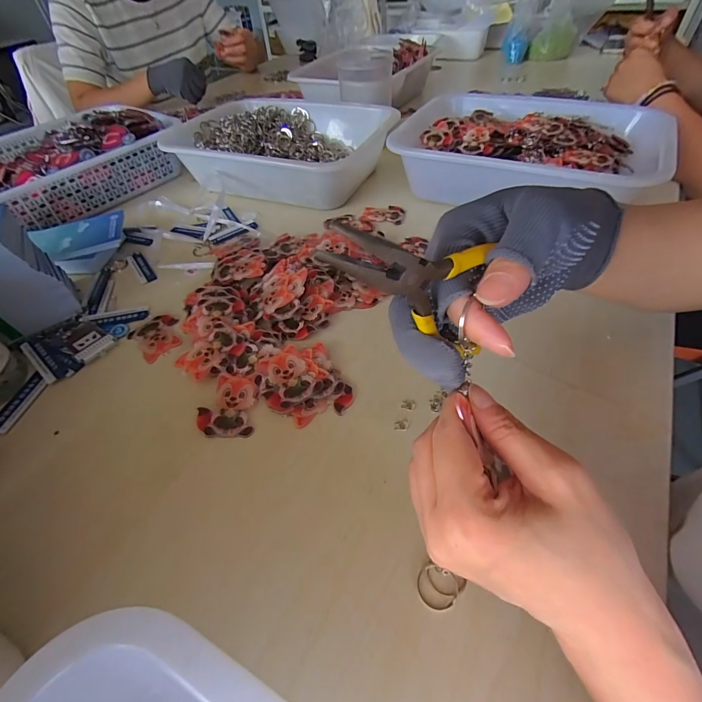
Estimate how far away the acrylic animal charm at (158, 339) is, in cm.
38.9
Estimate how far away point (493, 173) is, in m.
0.471
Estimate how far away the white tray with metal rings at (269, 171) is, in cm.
59.5
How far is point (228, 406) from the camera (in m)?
0.313
